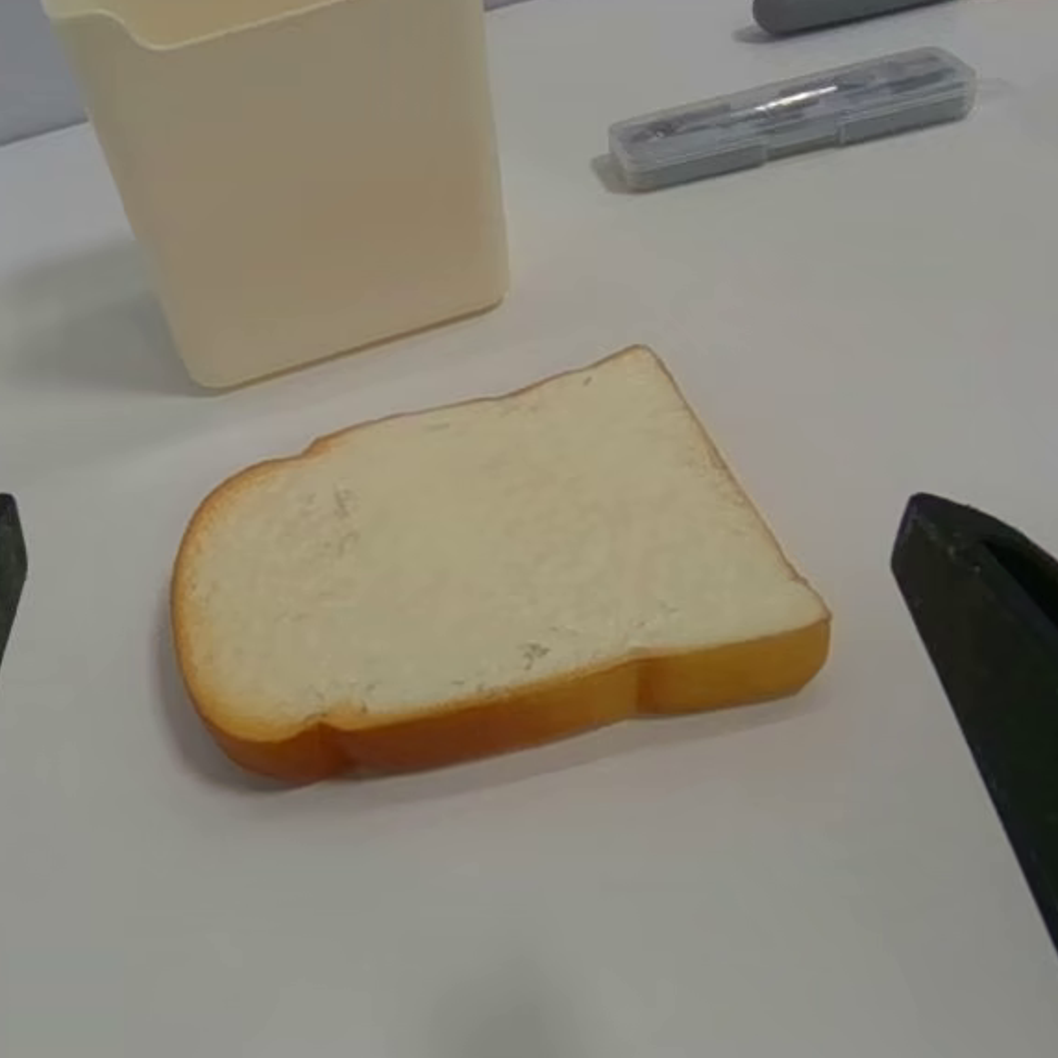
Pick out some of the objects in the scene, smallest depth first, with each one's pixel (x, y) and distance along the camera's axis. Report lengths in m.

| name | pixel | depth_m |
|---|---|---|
| bread slice | [576, 552] | 0.264 |
| clear plastic case | [909, 89] | 0.414 |

